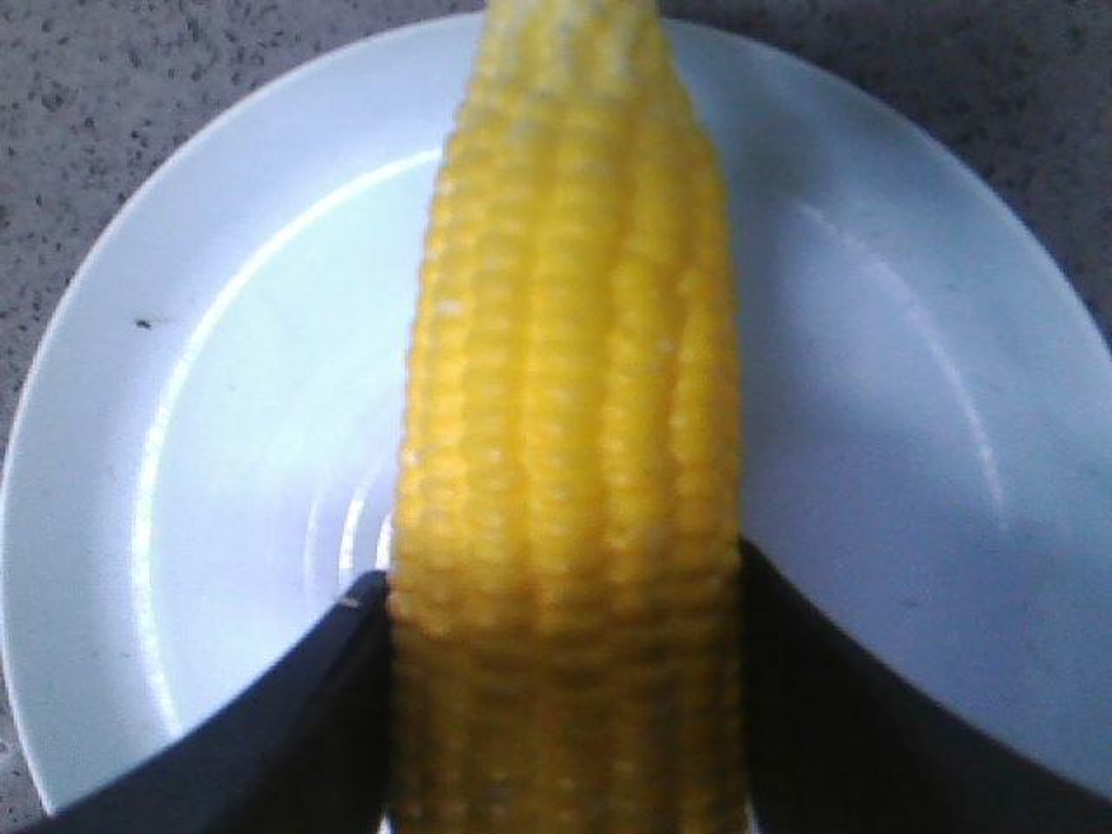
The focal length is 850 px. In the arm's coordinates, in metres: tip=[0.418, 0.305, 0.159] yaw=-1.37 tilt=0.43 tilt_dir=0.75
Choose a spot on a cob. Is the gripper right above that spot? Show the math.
Cob: at (565, 569)
Going straight down, the gripper lands at: (572, 631)
Gap right in the image ~ 0.005 m
Gap up in the image ~ 0.012 m
Image right, in the arm's axes = (cos(yaw), sin(yaw)) = (cos(-1.37), sin(-1.37)) = (0.199, -0.980)
Image up, in the arm's axes = (-sin(yaw), cos(yaw)) = (0.980, 0.199)
Move = gap right * image right + gap up * image up = 0.005 * (0.199, -0.980) + 0.012 * (0.980, 0.199) = (0.013, -0.003) m
Goal = tip + move = (0.418, 0.305) + (0.013, -0.003) = (0.431, 0.302) m
Distance to move = sqrt(0.013**2 + (-0.003)**2) = 0.013 m
Lined up (within 0.02 m)? 0.013 < 0.02, so yes
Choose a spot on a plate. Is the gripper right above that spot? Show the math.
Plate: at (198, 476)
Going straight down, the gripper lands at: (572, 631)
Gap right in the image ~ -0.078 m
Gap up in the image ~ 0.019 m
Image right, in the arm's axes = (cos(yaw), sin(yaw)) = (cos(-1.37), sin(-1.37)) = (0.199, -0.980)
Image up, in the arm's axes = (-sin(yaw), cos(yaw)) = (0.980, 0.199)
Move = gap right * image right + gap up * image up = -0.078 * (0.199, -0.980) + 0.019 * (0.980, 0.199) = (0.003, 0.080) m
Goal = tip + move = (0.418, 0.305) + (0.003, 0.080) = (0.421, 0.385) m
Distance to move = sqrt(0.003**2 + 0.080**2) = 0.080 m
Lined up (within 0.02 m)? 0.080 >= 0.02, so no
